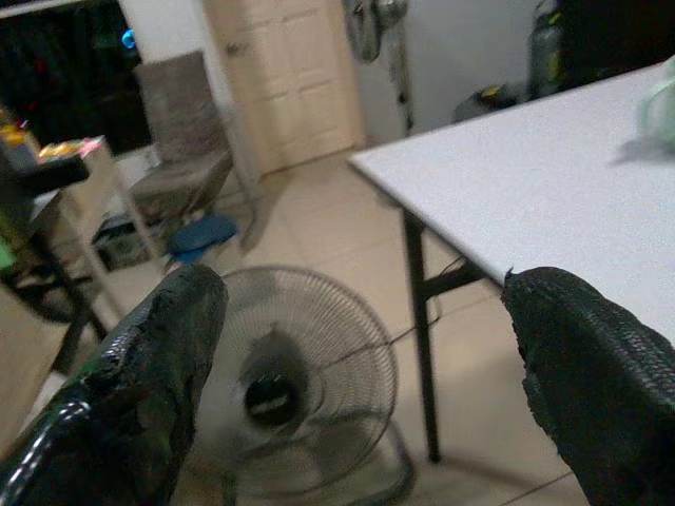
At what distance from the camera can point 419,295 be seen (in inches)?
26.58

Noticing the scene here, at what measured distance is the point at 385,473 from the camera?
2.878 ft

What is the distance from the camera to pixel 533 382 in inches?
3.39

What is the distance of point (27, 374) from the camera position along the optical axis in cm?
55.3

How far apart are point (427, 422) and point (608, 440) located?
0.834 m

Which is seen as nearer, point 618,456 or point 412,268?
point 618,456

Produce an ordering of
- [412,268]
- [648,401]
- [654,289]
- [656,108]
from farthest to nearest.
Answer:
[412,268]
[656,108]
[654,289]
[648,401]

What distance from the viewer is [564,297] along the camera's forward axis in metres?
0.078

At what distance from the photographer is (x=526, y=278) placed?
0.091 m

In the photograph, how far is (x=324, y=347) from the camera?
77.4cm

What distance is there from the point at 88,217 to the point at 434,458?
0.953m

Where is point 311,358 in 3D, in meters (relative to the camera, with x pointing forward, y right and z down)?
(0.773, -0.047, 0.198)

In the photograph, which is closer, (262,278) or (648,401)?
(648,401)

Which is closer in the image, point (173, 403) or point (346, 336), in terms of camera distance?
point (173, 403)

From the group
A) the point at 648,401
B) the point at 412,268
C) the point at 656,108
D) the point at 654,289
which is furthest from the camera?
the point at 412,268

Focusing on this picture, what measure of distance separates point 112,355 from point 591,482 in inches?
3.16

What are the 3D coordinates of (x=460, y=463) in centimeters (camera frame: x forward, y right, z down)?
(87.1, 25.0, 43.7)

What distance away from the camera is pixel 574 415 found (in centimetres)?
7.4

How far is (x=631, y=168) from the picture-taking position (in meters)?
0.409

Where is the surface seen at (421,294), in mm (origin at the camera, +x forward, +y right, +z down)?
(675, 132, 72)

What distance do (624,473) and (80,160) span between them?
998mm

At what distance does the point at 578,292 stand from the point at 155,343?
7.5 cm

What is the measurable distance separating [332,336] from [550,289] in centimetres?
70.7
